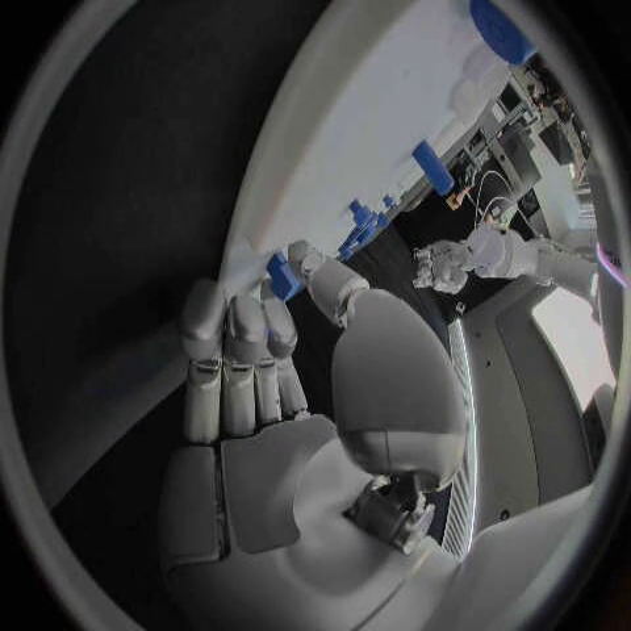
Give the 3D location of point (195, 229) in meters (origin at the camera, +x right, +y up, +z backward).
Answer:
(-0.047, 0.028, -0.061)

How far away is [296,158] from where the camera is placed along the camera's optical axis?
0.151 ft

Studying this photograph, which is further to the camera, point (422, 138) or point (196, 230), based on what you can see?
point (422, 138)

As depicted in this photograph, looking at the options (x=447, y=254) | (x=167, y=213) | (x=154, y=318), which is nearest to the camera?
(x=167, y=213)

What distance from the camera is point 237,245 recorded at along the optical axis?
8.0 centimetres

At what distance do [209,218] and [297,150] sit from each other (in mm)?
43

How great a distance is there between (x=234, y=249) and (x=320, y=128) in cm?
6.0

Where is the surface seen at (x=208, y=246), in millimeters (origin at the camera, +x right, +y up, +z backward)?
(-49, 27, -75)

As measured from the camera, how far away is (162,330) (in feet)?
0.292

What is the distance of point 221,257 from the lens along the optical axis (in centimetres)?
8.9

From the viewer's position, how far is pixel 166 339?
100 millimetres

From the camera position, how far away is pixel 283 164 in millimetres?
49

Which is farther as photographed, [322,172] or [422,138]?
[422,138]

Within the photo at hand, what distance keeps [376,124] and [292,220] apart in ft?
0.157

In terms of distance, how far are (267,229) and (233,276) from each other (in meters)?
0.049

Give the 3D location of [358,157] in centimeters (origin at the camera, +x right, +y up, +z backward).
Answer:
(2.1, 5.6, -6.4)

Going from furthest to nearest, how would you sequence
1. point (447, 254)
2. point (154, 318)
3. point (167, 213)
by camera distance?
1. point (447, 254)
2. point (154, 318)
3. point (167, 213)

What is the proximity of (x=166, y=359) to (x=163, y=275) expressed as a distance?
0.091 m

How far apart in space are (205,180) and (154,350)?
0.105 meters

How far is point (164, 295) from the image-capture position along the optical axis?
7.2 cm

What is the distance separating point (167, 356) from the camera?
11.8 centimetres

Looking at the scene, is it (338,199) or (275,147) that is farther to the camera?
(338,199)

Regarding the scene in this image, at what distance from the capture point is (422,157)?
3.87 inches
